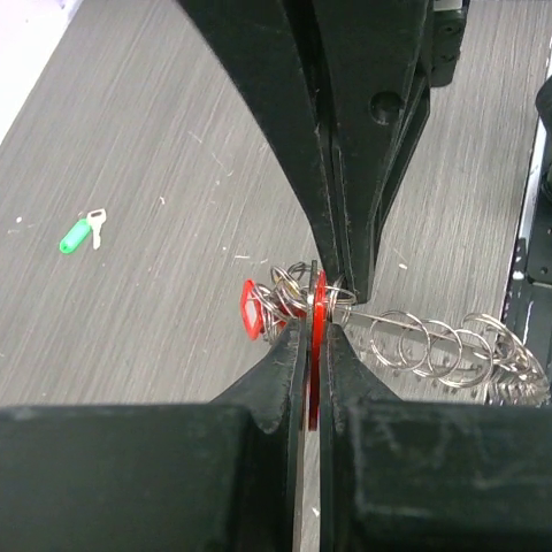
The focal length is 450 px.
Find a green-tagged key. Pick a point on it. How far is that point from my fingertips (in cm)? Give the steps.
Where the fingertips would meet: pixel (309, 329), depth ≈ 14.9 cm
Green-tagged key: pixel (77, 235), depth ≈ 54.9 cm
Forward = object depth − fingertip depth = 54.9 − 14.9 = 40.0 cm
Right of the fingertips ≈ -29.0 cm
Down from the fingertips ≈ -7.0 cm
Total distance = √(forward² + right² + down²) = √(40.0² + (-29.0)² + (-7.0)²) = 49.9 cm
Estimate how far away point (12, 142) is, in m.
0.643
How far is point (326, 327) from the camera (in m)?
0.132
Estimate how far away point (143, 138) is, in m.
0.584
